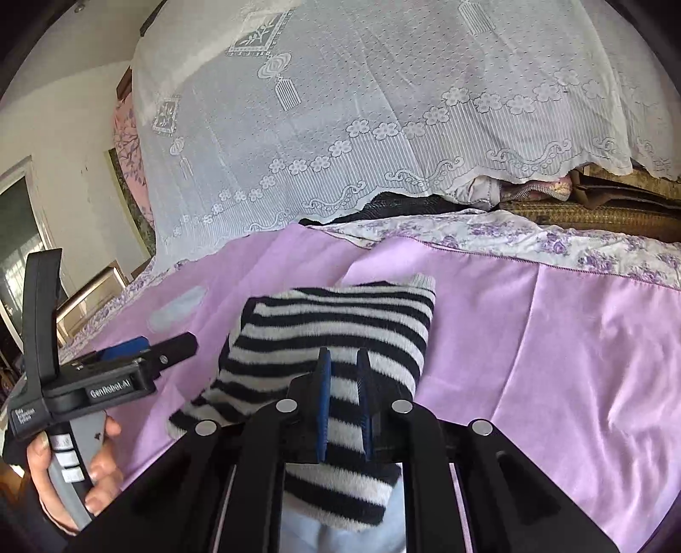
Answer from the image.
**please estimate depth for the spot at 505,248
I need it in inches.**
About 11.8 inches from the camera.

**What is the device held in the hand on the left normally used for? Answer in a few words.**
Gripping and picking up objects

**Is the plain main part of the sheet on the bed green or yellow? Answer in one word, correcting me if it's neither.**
Purple

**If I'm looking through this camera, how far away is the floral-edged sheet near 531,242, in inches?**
Looks like 11.3 inches.

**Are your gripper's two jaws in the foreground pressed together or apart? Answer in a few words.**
Apart, with a gap between

